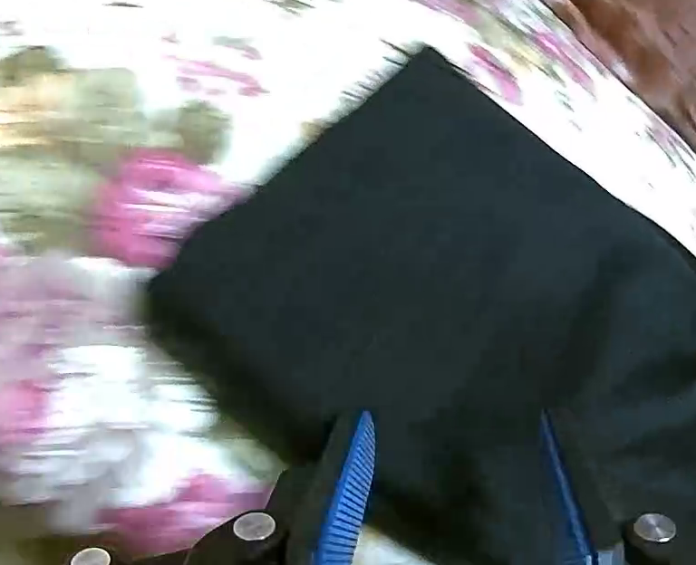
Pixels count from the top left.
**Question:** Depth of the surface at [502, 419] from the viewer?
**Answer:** 17.1 cm

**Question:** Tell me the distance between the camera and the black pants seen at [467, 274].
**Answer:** 19.3 cm

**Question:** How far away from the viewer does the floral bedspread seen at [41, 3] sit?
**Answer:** 18.0 cm

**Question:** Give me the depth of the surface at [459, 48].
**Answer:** 32.6 cm

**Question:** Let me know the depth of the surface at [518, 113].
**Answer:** 31.7 cm

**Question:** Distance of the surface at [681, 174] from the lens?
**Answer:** 40.4 cm

